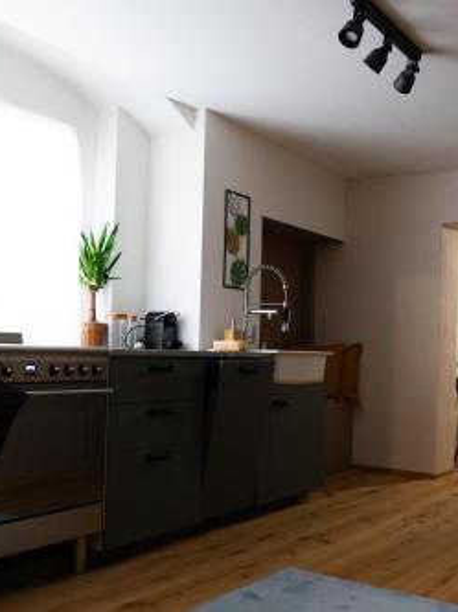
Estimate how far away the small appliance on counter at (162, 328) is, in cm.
382.8
